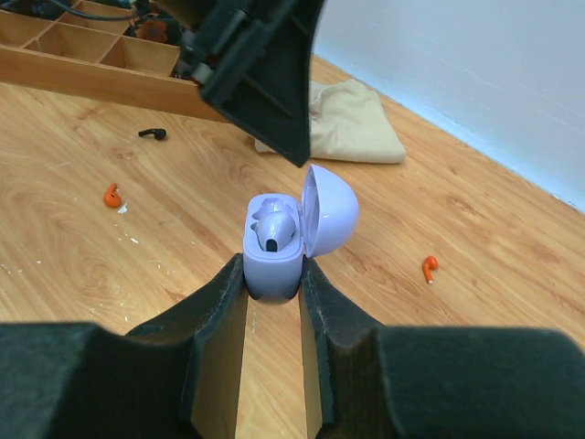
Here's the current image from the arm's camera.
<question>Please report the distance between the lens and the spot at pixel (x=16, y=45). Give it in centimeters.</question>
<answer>Somewhere near 49.2 centimeters.</answer>
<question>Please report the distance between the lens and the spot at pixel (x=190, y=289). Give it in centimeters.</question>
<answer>Somewhere near 31.9 centimeters.</answer>
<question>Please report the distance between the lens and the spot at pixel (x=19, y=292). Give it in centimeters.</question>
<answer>Somewhere near 28.6 centimeters.</answer>
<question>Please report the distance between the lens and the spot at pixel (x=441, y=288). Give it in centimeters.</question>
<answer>Somewhere near 37.9 centimeters.</answer>
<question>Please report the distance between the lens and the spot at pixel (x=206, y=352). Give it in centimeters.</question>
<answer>Somewhere near 6.9 centimeters.</answer>
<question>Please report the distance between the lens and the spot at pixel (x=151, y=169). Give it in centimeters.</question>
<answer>Somewhere near 40.3 centimeters.</answer>
